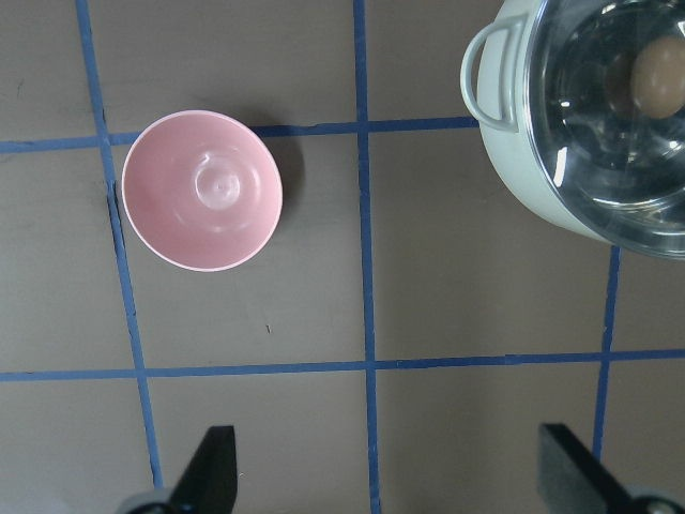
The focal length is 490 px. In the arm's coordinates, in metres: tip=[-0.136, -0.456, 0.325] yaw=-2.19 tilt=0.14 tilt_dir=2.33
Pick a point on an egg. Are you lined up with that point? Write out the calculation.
Egg: at (657, 77)
Going straight down, the gripper lands at: (367, 237)
Offset right in the image: about 0.214 m
Offset up in the image: about 0.136 m
Image right, in the arm's axes = (cos(yaw), sin(yaw)) = (cos(-2.19), sin(-2.19)) = (-0.580, -0.814)
Image up, in the arm's axes = (-sin(yaw), cos(yaw)) = (0.814, -0.580)
Move = offset right * image right + offset up * image up = 0.214 * (-0.580, -0.814) + 0.136 * (0.814, -0.580) = (-0.013, -0.253) m
New position = tip + move = (-0.136, -0.456) + (-0.013, -0.253) = (-0.149, -0.709) m
Length of the move = sqrt((-0.013)^2 + (-0.253)^2) = 0.253 m
Lined up (within 0.02 m)? 0.253 >= 0.02, so no
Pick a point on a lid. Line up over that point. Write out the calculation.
Lid: at (605, 69)
Going straight down, the gripper lands at: (367, 237)
Offset right in the image: about 0.184 m
Offset up in the image: about 0.145 m
Image right, in the arm's axes = (cos(yaw), sin(yaw)) = (cos(-2.19), sin(-2.19)) = (-0.580, -0.814)
Image up, in the arm's axes = (-sin(yaw), cos(yaw)) = (0.814, -0.580)
Move = offset right * image right + offset up * image up = 0.184 * (-0.580, -0.814) + 0.145 * (0.814, -0.580) = (0.011, -0.234) m
New position = tip + move = (-0.136, -0.456) + (0.011, -0.234) = (-0.125, -0.690) m
Length of the move = sqrt(0.011^2 + (-0.234)^2) = 0.234 m
Lined up to begin with (within 0.02 m)? 0.234 >= 0.02, so no
